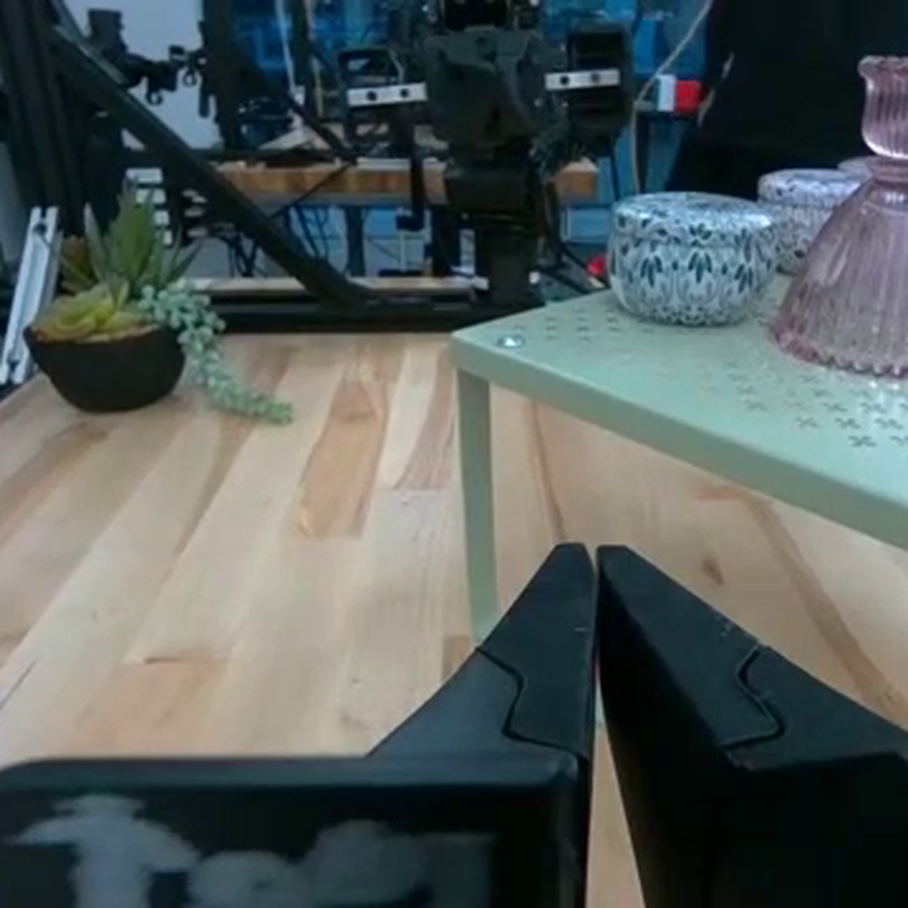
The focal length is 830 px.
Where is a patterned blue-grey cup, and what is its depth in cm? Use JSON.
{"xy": [694, 248], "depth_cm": 28.2}
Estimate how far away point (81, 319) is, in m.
0.525
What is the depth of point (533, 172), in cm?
63.6
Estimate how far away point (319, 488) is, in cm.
46.7
